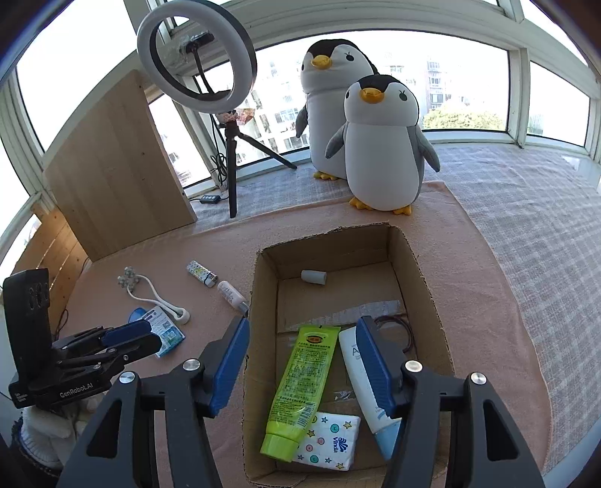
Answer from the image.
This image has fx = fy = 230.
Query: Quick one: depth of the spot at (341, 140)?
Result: Close to 33.2 centimetres.
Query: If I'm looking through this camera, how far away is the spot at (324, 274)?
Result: Approximately 29.3 centimetres.
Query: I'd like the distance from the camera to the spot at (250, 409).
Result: Somewhere near 17.0 centimetres.
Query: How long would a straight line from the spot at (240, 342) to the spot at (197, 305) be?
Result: They're about 27.9 centimetres apart.
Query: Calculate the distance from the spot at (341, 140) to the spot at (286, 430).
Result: Looks like 38.4 centimetres.
